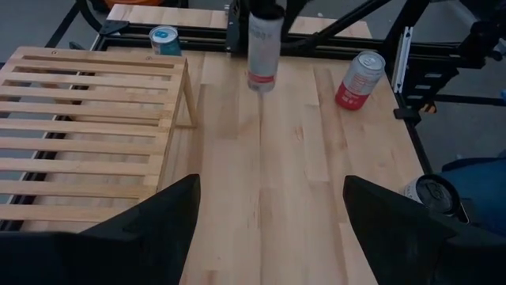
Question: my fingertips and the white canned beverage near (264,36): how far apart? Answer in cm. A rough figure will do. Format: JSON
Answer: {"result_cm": 36}

